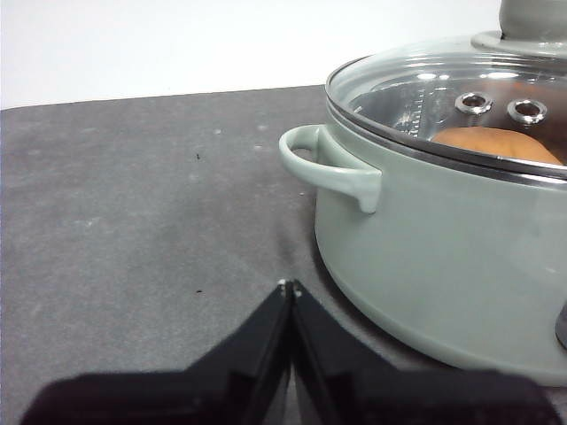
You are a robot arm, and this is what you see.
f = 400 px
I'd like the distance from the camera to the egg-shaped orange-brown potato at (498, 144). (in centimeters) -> around 26.7cm
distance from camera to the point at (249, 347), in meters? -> around 0.088m
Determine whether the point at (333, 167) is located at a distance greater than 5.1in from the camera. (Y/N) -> Y
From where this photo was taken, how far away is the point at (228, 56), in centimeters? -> around 71.4cm
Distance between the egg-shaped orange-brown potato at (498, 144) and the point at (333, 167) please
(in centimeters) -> around 12.8cm
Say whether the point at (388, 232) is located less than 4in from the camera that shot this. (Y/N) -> N
